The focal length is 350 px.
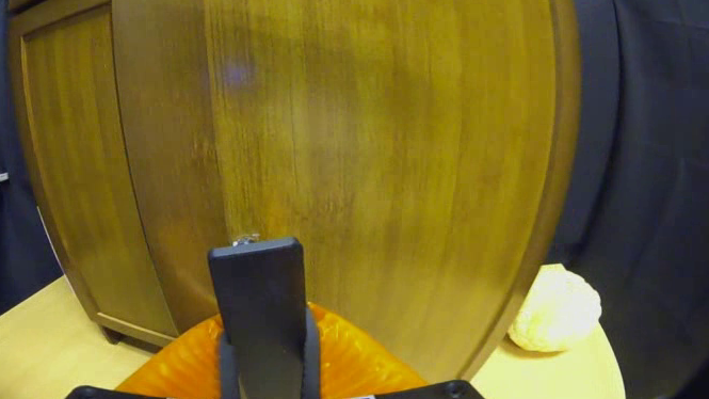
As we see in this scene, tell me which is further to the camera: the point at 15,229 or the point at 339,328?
the point at 15,229

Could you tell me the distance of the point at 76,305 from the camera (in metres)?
0.536

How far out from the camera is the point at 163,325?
0.356 metres

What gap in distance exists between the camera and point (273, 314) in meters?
0.111

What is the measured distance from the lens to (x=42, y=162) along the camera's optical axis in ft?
0.835

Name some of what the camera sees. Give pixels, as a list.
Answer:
- door panel [351, 107]

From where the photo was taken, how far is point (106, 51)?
0.675 feet

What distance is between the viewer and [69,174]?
26.0 centimetres

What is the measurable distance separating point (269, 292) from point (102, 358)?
589 mm

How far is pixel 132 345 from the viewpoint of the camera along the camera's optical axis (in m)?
0.474

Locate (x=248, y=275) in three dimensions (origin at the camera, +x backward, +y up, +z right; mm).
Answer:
(-105, -29, -33)

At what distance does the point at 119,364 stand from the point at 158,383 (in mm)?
556

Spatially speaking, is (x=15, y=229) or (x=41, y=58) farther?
(x=15, y=229)

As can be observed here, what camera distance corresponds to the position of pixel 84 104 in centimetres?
22.6

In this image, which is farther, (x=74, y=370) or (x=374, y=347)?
(x=74, y=370)

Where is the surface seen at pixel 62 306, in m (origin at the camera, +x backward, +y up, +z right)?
(-0.520, -0.307, -0.613)

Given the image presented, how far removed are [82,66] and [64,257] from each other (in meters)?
0.282
